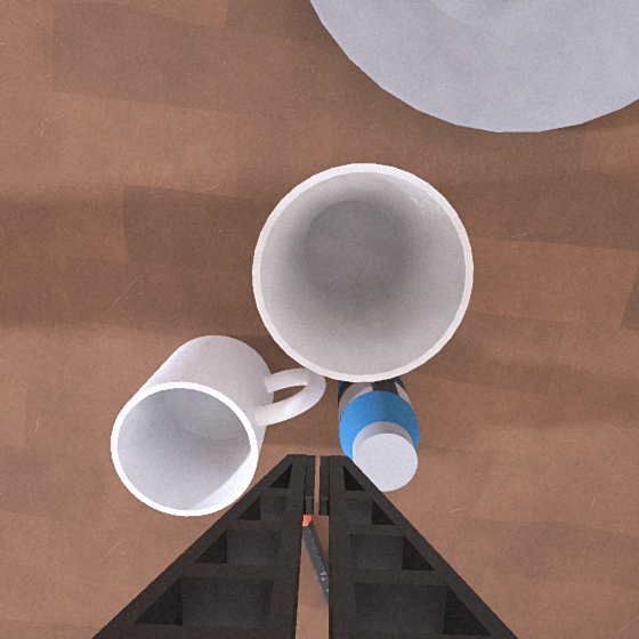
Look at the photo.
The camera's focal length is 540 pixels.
(1) How far does the cup @ [362, 273] lie from the point of view of this shot?
Solution: about 12.7 in
(2) what depth is the bottle @ [379, 430] at
Solution: about 10.0 in
(3) closer to camera: the pencil @ [316, 556] or the point at [205, 494]?
Solution: the point at [205, 494]
(4) Camera distance of the mug @ [199, 431]?
Solution: about 13.7 in
(5) What depth would a depth sensor at the camera report for the point at [175, 95]?
Solution: about 12.0 in
(6) distance from camera to the point at [557, 378]?
Solution: about 13.4 in
